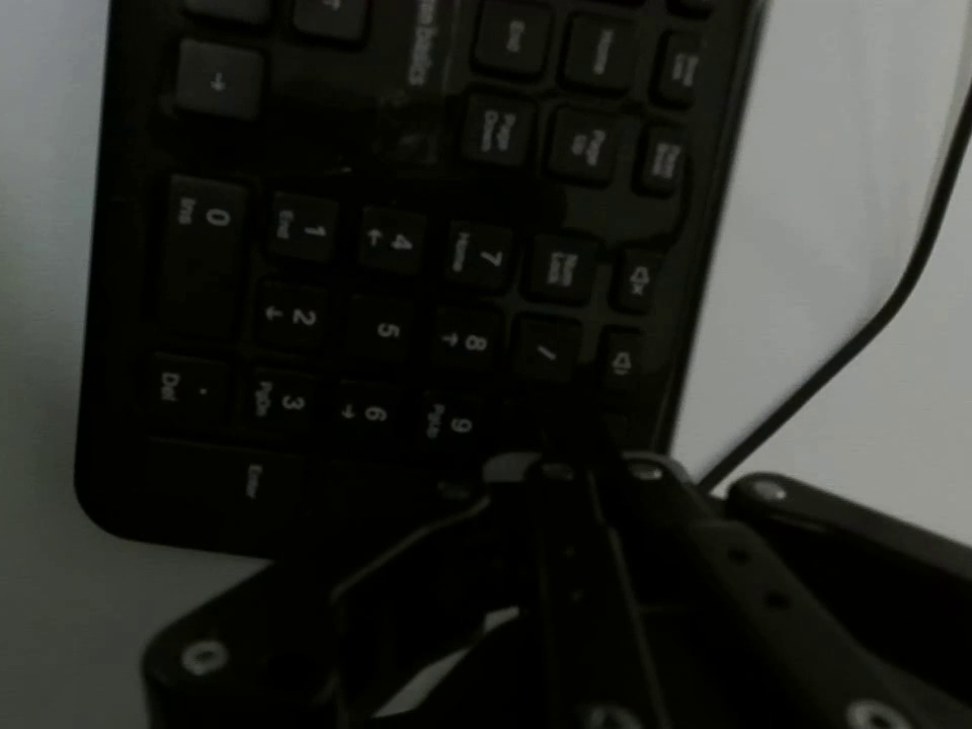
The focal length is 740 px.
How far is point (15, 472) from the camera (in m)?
0.18
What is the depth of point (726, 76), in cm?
16.3
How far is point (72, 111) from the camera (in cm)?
16.3
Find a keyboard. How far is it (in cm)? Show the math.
Position in the image: (415, 175)
Edges: (90, 278), (705, 278)
Size in pixels = 705 − 90 = 615 px
Actual size ≈ 13.7 cm
Depth = focal length × actual size / size in pixels = 740 × 13.7 / 615 = 16.5 cm
